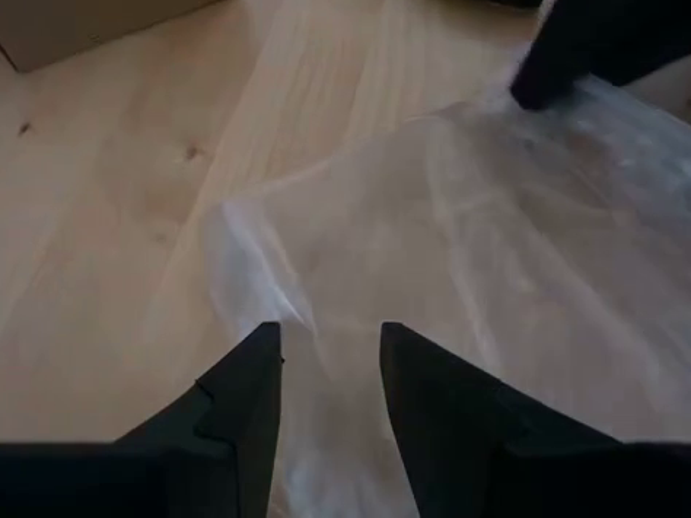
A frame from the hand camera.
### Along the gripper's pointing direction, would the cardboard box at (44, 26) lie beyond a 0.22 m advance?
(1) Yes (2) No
2

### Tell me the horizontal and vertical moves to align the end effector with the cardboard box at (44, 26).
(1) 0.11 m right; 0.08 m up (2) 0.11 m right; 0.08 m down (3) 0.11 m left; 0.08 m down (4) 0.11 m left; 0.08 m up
4

